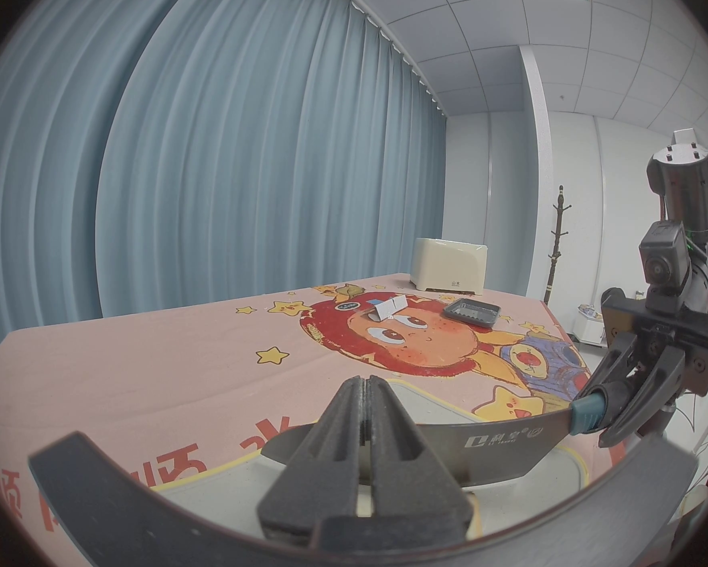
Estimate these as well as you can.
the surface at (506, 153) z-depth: 201 centimetres
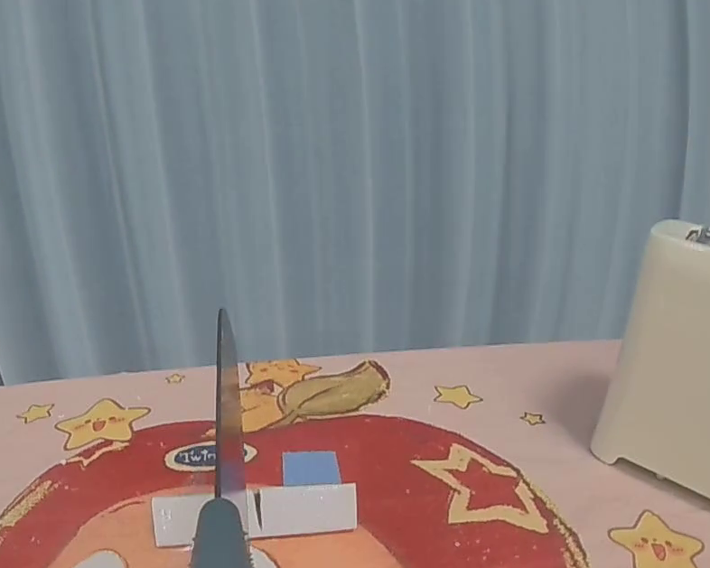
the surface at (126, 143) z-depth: 85 centimetres
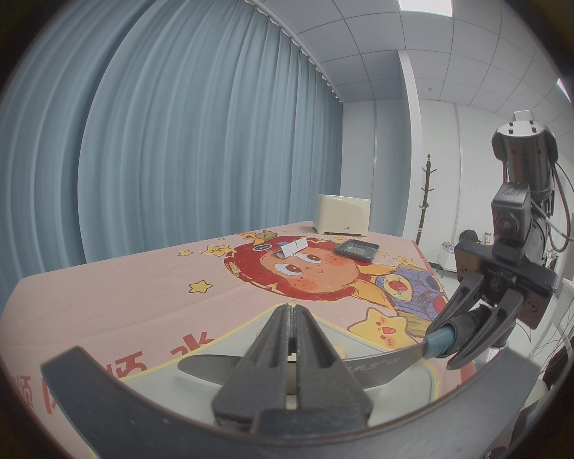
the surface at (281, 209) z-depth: 150 centimetres
